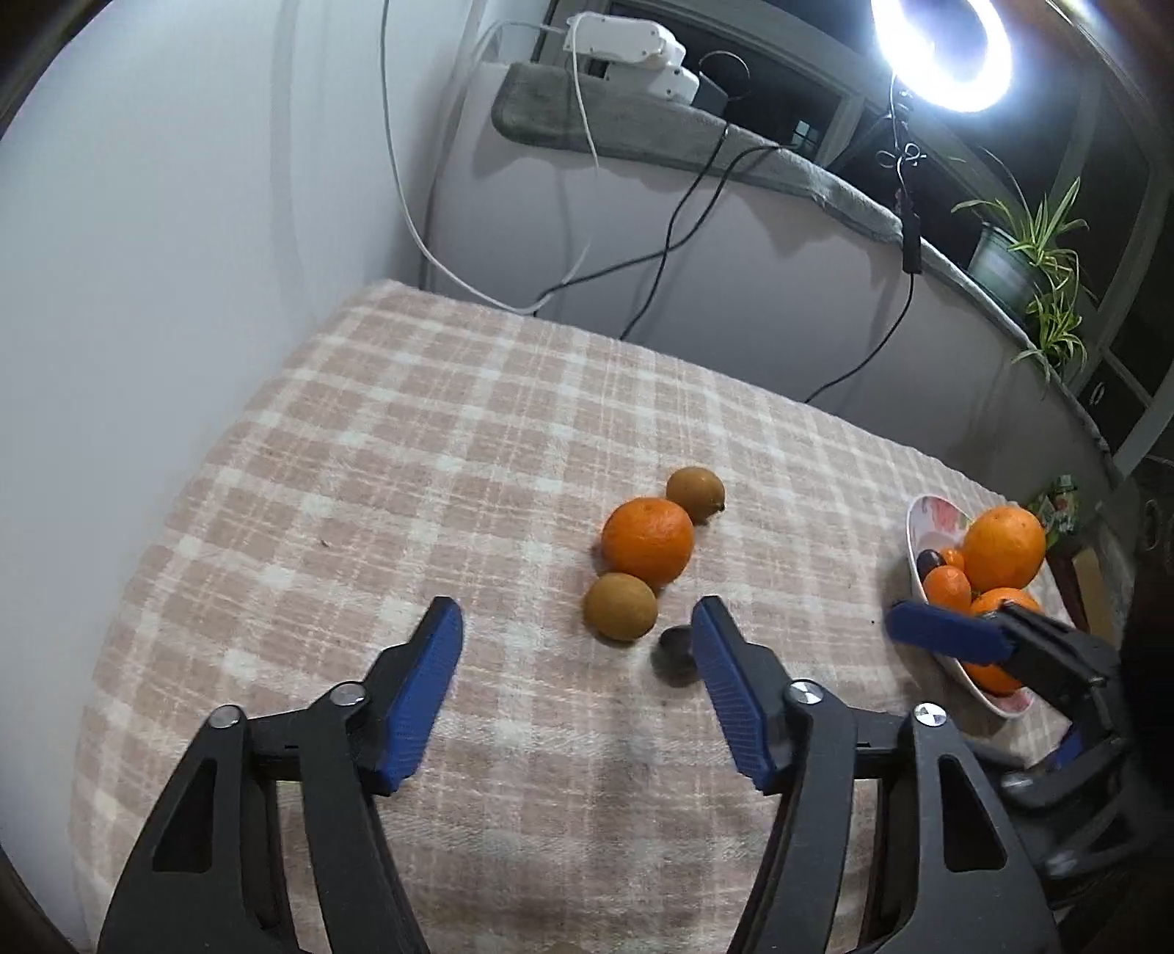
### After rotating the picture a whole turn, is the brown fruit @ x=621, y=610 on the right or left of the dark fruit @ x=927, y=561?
left

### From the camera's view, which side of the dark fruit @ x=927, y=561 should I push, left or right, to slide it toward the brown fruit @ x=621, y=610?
right

